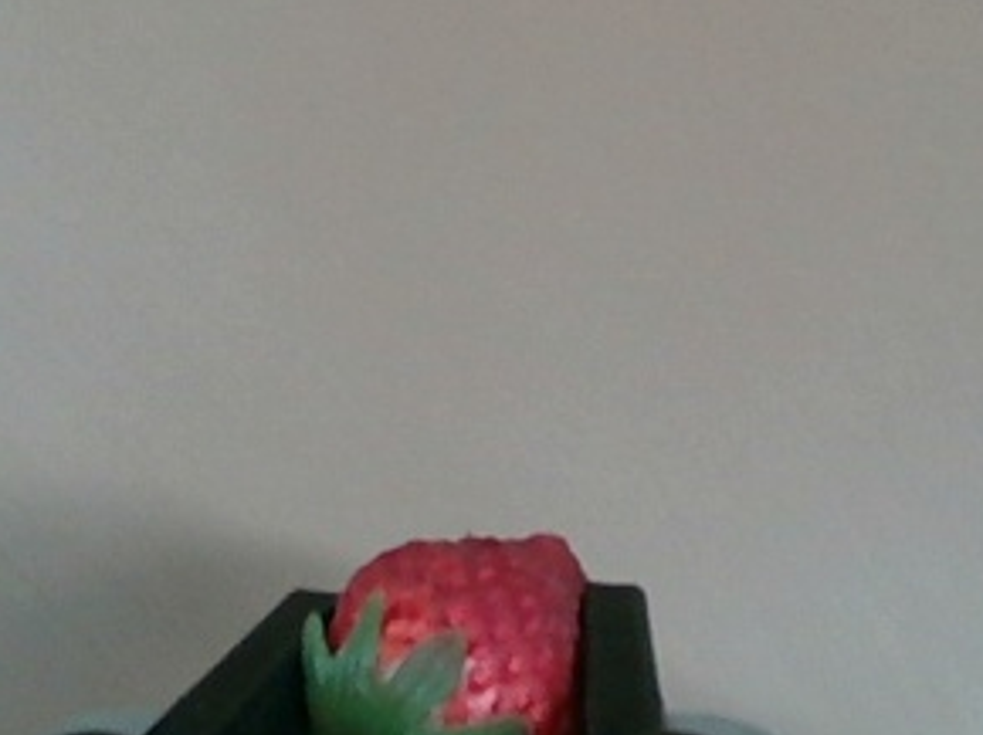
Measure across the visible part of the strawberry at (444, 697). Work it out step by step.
Physical span ~ 2.7 cm
Opposite edges: (310, 697), (574, 697)
Span in the image = 574 - 310 = 264 px
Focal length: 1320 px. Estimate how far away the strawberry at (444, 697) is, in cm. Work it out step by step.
Distance = focal length * physical span / span in the image = 1320 * 2.7 / 264 = 13.5 cm
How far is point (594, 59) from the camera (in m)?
0.266
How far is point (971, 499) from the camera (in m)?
0.248
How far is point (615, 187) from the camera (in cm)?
25.8
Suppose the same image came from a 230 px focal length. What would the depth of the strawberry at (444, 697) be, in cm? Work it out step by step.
Distance = focal length * physical span / span in the image = 230 * 2.7 / 264 = 2.4 cm
